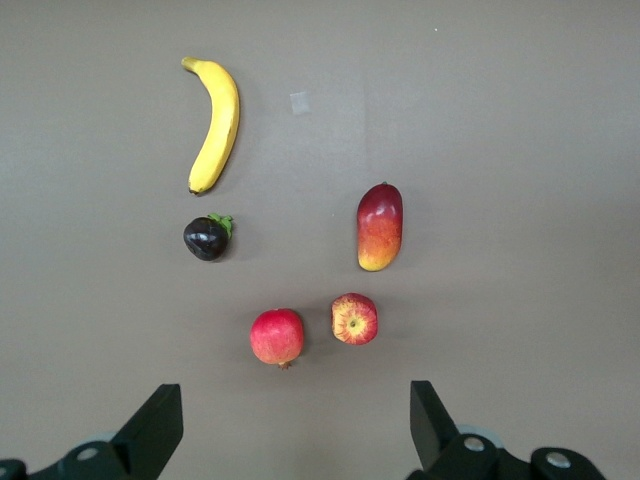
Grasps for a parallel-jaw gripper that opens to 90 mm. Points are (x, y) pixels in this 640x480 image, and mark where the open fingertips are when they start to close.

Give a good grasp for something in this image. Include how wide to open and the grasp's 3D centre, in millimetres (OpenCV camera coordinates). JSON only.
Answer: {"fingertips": [[349, 226], [407, 226]], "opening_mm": 81, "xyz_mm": [78, -25, 544]}

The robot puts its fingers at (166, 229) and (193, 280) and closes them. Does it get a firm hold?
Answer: No

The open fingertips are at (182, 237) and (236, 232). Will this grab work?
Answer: Yes

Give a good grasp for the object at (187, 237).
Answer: [[200, 210], [219, 265]]

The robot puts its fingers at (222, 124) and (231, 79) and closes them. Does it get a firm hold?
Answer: No

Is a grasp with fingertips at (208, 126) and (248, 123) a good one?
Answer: Yes

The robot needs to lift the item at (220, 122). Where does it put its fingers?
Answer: [[199, 129], [253, 132]]

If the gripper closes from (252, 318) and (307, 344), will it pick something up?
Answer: Yes

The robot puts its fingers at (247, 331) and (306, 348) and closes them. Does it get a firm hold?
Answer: Yes

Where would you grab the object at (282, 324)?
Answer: [[249, 323], [307, 346]]

